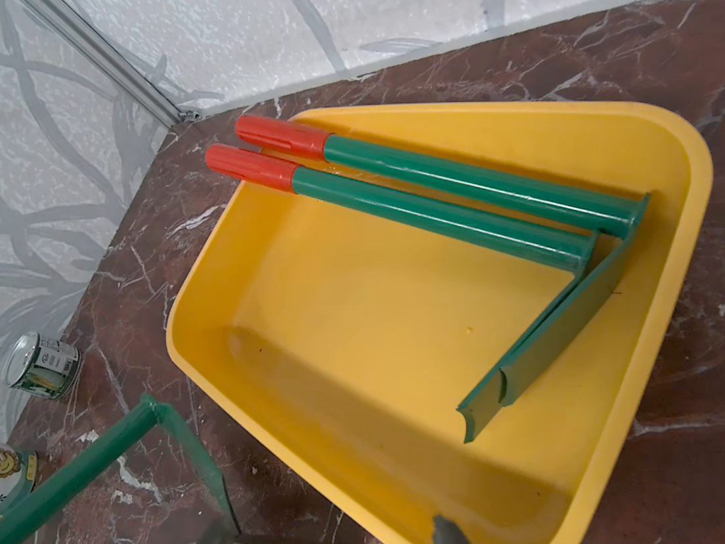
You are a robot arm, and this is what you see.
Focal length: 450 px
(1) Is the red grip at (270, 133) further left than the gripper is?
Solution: Yep
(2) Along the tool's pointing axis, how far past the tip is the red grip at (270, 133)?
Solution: 36 cm
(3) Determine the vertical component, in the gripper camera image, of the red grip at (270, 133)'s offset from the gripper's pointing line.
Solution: Up: 2 cm
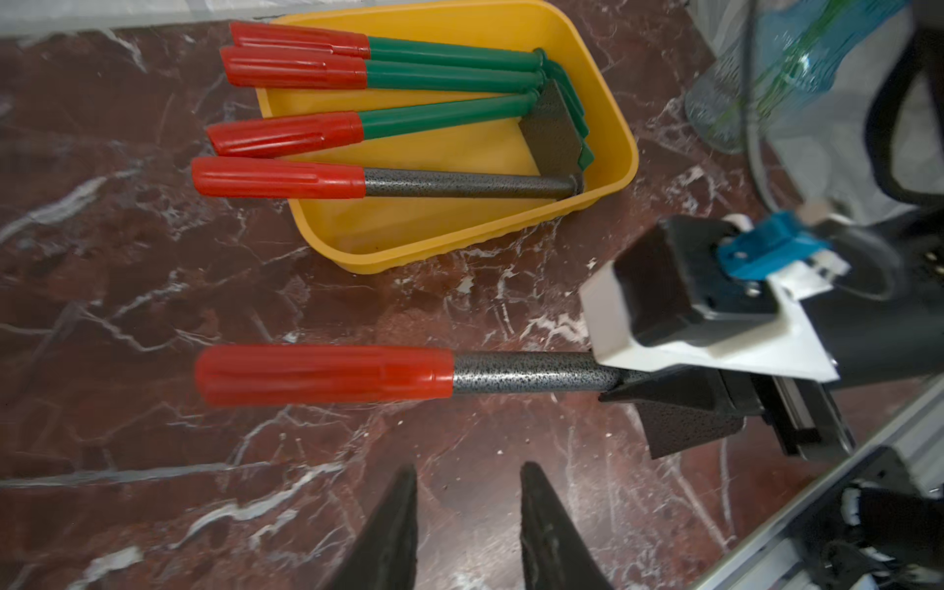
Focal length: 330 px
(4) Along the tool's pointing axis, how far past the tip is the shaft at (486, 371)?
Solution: 8 cm
